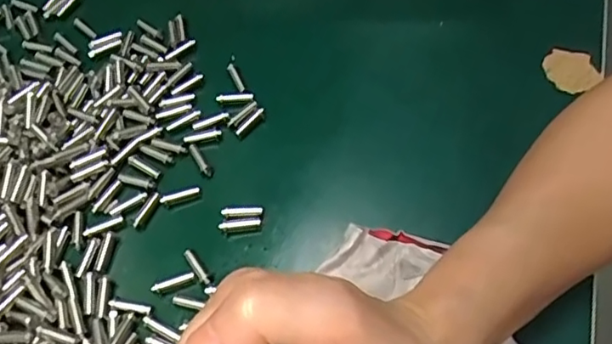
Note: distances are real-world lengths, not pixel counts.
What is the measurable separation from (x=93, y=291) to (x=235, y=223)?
0.076 meters

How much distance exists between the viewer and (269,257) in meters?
0.292

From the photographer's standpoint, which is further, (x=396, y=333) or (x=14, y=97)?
(x=14, y=97)

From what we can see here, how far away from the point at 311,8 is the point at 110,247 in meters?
0.190

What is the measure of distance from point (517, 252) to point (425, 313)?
0.156ft

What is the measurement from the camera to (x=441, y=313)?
203 millimetres

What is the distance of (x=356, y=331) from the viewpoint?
0.169m

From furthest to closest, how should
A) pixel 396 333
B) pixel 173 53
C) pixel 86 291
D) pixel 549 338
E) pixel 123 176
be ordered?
pixel 173 53, pixel 123 176, pixel 86 291, pixel 549 338, pixel 396 333

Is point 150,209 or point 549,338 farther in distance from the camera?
point 150,209

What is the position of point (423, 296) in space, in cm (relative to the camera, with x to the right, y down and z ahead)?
(4.2, 4.5, 21.2)

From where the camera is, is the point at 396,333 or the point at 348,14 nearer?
the point at 396,333

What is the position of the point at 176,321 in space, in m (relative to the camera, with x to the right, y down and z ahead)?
(-0.062, 0.072, 0.280)

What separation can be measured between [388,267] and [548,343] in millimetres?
75

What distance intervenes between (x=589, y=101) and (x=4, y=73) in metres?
0.321

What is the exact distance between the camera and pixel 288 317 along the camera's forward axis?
0.546 feet

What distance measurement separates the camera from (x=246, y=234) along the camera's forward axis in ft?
0.975

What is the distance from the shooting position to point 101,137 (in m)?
0.321

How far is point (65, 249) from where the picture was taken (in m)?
0.295

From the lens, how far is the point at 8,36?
0.365 m

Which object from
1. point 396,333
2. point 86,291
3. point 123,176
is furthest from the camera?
point 123,176

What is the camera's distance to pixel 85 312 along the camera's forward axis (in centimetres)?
28.0

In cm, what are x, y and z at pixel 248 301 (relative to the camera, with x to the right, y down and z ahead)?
(-1.6, 3.6, 16.6)

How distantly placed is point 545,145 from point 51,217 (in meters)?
0.244
